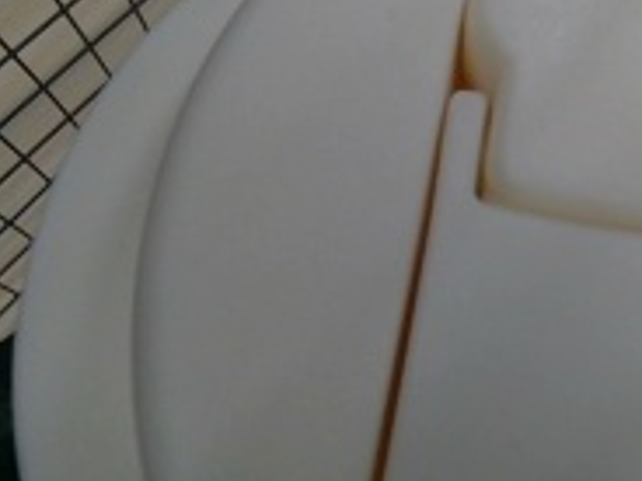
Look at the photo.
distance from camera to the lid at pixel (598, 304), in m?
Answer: Approximately 0.054 meters.
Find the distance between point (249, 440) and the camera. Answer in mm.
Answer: Its depth is about 57 millimeters.
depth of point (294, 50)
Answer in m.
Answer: I'd say 0.071 meters.
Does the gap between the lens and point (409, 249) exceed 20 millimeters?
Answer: yes
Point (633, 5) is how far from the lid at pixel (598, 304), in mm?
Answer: roughly 29 millimeters
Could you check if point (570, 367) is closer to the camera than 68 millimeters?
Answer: yes
